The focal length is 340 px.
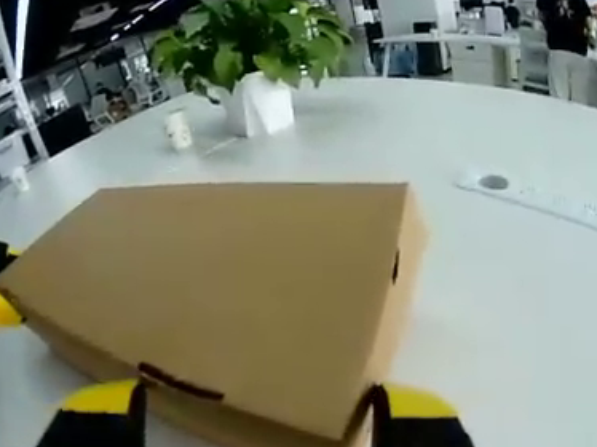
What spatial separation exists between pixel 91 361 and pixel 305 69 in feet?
1.929

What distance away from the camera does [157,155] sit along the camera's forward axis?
0.707 metres

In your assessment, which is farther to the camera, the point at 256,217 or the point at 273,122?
the point at 273,122

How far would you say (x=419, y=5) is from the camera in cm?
422.0

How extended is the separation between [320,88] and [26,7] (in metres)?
4.333

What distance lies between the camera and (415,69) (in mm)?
3986

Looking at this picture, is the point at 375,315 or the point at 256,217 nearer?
the point at 375,315

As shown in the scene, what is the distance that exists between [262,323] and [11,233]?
0.723 m

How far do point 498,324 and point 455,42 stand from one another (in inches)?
120.56

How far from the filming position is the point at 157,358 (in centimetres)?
10.8

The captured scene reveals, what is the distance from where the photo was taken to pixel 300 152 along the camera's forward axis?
0.533 m

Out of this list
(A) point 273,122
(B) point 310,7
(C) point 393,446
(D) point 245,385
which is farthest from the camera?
(A) point 273,122

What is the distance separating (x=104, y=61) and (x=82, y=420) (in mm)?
6815

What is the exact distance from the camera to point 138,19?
4963 mm

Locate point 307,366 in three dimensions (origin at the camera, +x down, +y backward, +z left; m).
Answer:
(0.043, -0.096, -0.004)

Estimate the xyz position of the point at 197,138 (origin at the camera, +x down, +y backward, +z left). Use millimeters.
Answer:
(-205, -755, 237)

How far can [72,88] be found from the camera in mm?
4825

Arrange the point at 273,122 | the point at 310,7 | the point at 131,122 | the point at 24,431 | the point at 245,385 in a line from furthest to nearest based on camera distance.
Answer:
the point at 131,122 → the point at 273,122 → the point at 310,7 → the point at 24,431 → the point at 245,385

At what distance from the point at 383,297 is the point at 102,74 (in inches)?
265.33

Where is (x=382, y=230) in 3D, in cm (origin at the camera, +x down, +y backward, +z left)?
(0.3, -14.7, -3.7)

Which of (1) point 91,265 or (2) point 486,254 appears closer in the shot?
(1) point 91,265

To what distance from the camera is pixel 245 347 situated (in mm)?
107

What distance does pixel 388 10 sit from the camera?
179.03 inches
